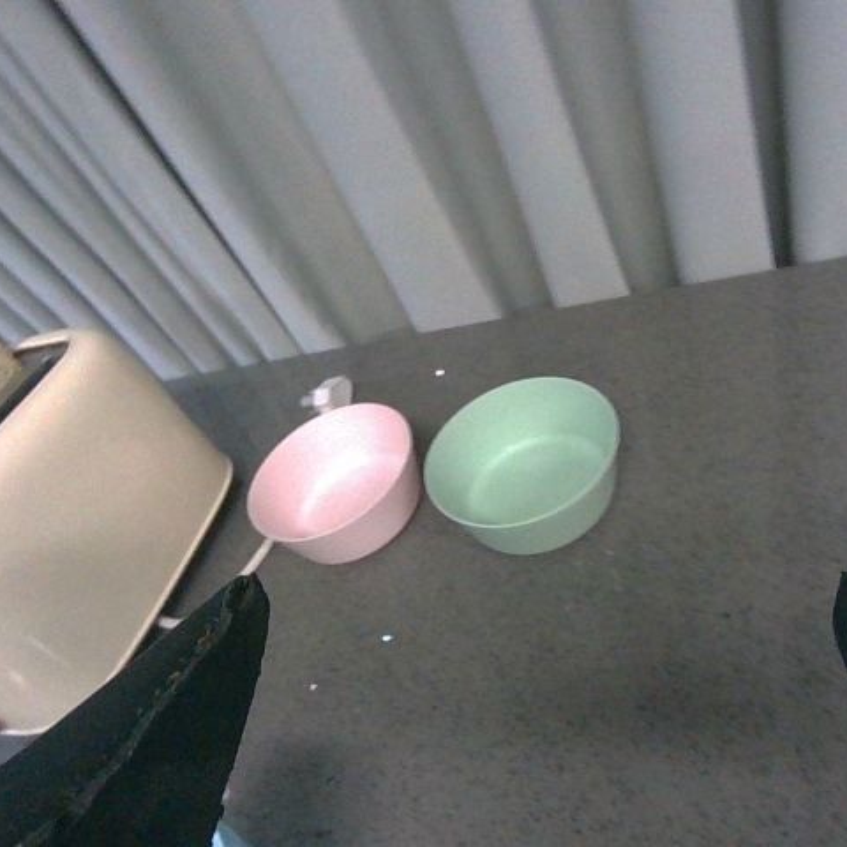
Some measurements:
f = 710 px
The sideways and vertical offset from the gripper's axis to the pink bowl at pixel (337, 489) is 10.7 centimetres left and 21.9 centimetres down.
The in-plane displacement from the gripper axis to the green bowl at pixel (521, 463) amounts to 2.2 centimetres right and 17.9 centimetres down.
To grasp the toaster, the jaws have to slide left.
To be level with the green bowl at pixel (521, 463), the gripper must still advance 31.2 centimetres.
